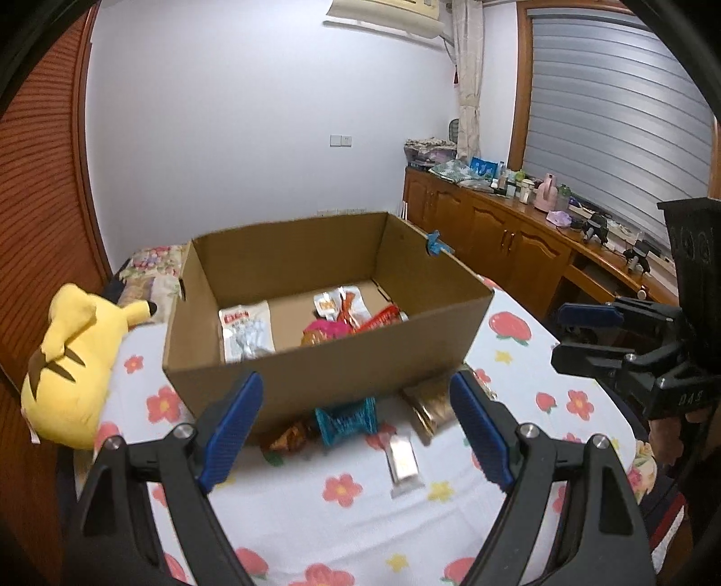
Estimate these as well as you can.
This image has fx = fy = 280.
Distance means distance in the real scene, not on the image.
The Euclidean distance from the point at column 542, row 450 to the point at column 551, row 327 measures 1.679 m.
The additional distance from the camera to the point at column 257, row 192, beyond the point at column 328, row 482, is 1.646 m.
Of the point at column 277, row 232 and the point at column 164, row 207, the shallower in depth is the point at column 277, row 232.
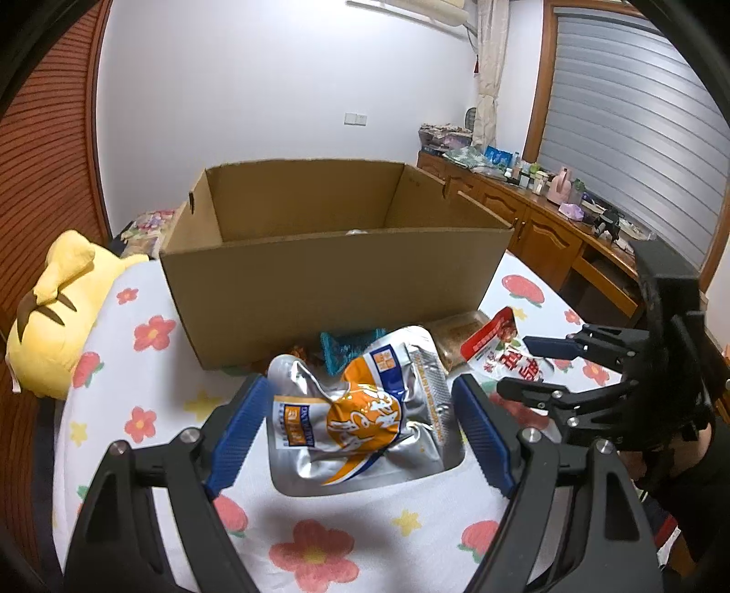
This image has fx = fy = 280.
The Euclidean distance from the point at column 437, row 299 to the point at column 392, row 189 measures 0.242 m.
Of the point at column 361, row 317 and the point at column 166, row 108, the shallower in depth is the point at column 361, row 317.
